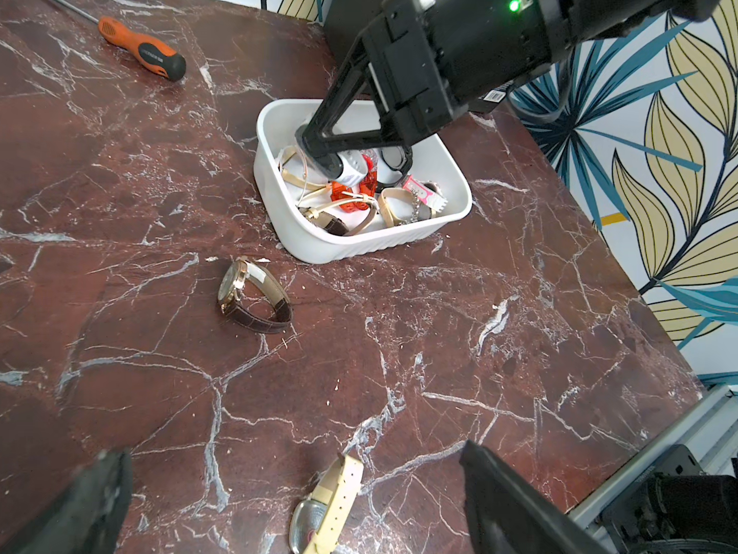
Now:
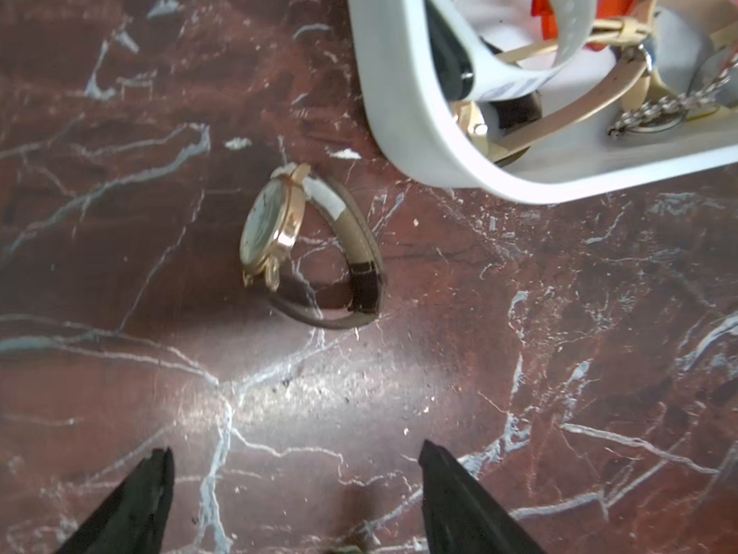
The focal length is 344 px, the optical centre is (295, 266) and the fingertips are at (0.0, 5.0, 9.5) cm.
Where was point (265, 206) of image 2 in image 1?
[229, 274]
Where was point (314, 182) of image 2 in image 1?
[249, 264]
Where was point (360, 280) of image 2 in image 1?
[279, 308]
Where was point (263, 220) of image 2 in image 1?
[228, 278]
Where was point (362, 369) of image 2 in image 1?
[293, 365]
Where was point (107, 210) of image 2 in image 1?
[149, 291]
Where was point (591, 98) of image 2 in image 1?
[366, 220]
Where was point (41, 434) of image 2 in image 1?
[104, 418]
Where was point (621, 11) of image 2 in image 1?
[369, 195]
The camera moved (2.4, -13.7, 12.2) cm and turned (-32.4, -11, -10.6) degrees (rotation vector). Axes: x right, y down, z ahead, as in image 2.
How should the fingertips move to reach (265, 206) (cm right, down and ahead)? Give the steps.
In image 1: (229, 274)
Lens distortion: small
With the camera's turn undone = (229, 274) rotated by (32.4, 11, 10.6) degrees = (312, 53)
Parallax in y = 53 - 206 = -153 px
Pixels from centre = 53 - 266 = -213 px
Depth = (focal length × move down - pixels from centre × move ahead) / parallax = (344 × (-13.7) - (-213) × 12.2) / (-153) = (-4712.8 - (-2598.6)) / (-153) = -2114.2 / (-153) = 13.8 cm
Right of the camera ≈ -1.2 cm
Down from the camera ≈ -2.2 cm
Offset = (right, down, depth) - fingertips = (-1.2, -2.2, 13.8) - (0.0, 5.0, 9.5) = (-1.2, -7.2, 4.3) cm
Between the fingers? no
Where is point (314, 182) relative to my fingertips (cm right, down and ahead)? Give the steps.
In image 1: (249, 264)
Lens distortion: small
With the camera's turn undone = (249, 264) rotated by (32.4, 11, 10.6) degrees = (337, 42)
Parallax in y = 42 - 182 = -140 px
Pixels from centre = 42 - 266 = -224 px
Depth = (focal length × move down - pixels from centre × move ahead) / parallax = (344 × (-13.7) - (-224) × 12.2) / (-140) = (-4712.8 - (-2732.8)) / (-140) = -1980 / (-140) = 14.1 cm
Right of the camera ≈ 0.8 cm
Down from the camera ≈ -3.2 cm
Offset = (right, down, depth) - fingertips = (0.8, -3.2, 14.1) - (0.0, 5.0, 9.5) = (0.8, -8.2, 4.6) cm
Between the fingers? no
